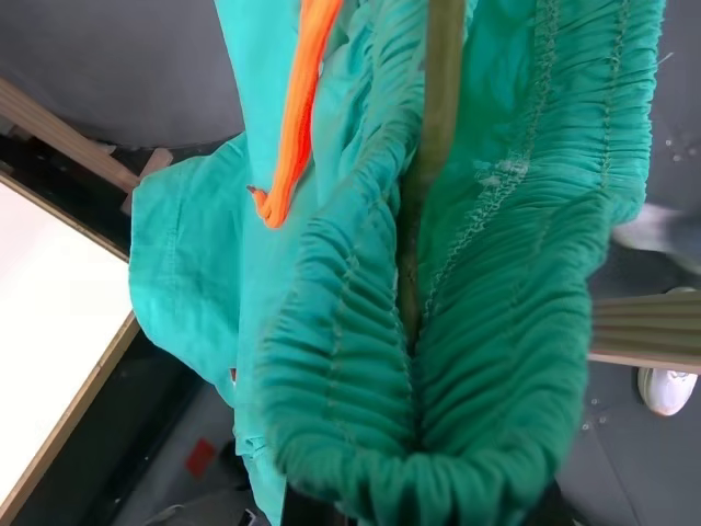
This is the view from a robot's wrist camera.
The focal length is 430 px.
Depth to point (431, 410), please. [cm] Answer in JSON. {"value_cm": 7.6}
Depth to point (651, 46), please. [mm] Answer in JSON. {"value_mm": 93}
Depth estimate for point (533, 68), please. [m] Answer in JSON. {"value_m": 0.097}
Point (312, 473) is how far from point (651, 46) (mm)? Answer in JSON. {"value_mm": 110}
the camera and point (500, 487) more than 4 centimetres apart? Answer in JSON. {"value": true}
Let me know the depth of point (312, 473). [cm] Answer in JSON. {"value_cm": 6.3}
